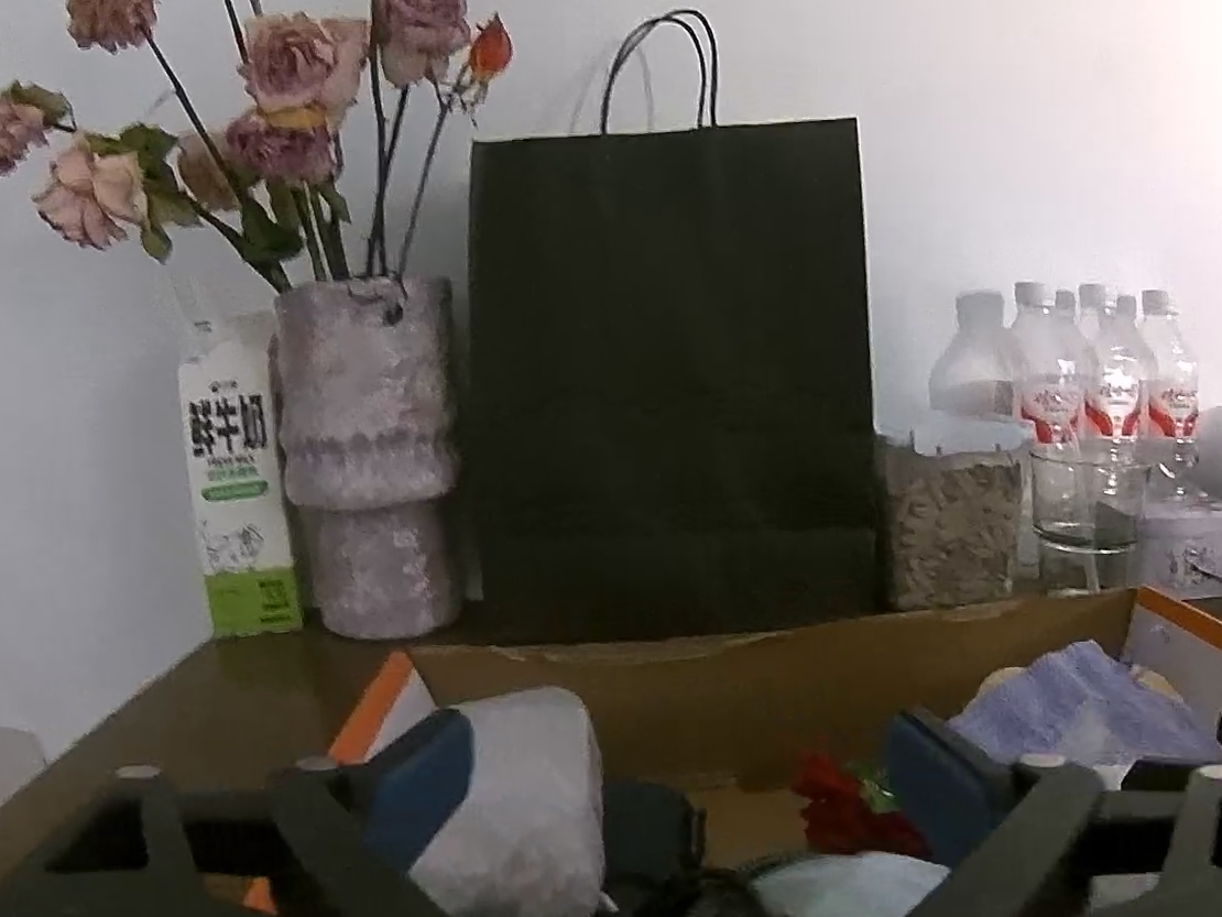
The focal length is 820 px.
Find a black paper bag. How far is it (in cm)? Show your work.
Location: (673, 469)
Edge pixels: (470, 354), (867, 332)
Size in the image = sqrt((867 - 470)^2 + (354 - 332)^2) = 398 px
Physical size: about 25.0 cm
Distance = focal length * physical size / size in the image = 820 * 25.0 / 398 = 51.5 cm
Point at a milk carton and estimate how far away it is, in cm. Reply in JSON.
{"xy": [226, 374], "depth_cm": 51.5}
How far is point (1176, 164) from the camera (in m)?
0.59
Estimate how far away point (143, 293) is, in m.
0.59
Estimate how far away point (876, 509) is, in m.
0.52
